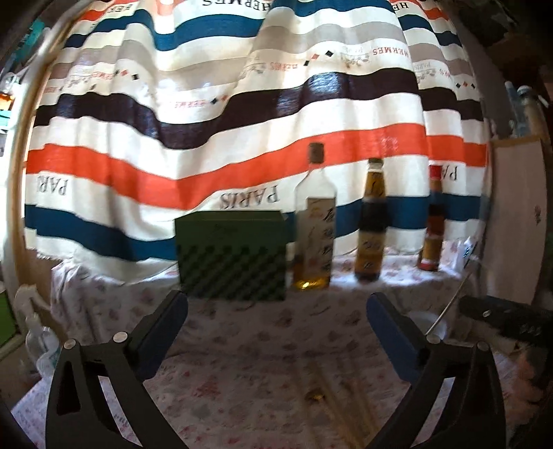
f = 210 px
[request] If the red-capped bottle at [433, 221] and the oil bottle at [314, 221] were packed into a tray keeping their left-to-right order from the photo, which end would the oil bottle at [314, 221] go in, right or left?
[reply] Left.
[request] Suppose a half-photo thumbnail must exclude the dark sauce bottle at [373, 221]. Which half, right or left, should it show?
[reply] Left.
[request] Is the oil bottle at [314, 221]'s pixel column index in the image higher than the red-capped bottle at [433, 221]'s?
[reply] No.
